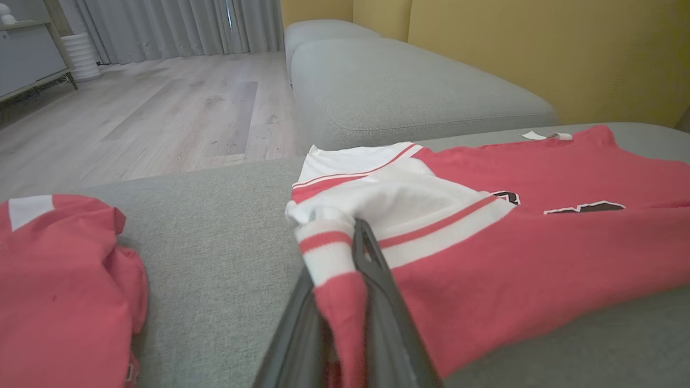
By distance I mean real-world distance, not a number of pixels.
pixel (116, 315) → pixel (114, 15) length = 3871 mm
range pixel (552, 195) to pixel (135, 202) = 404 mm
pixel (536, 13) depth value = 694 mm
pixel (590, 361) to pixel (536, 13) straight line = 873 mm
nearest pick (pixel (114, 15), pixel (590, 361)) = pixel (590, 361)
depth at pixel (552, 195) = 234 mm
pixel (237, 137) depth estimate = 1282 mm
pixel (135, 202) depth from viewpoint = 272 mm
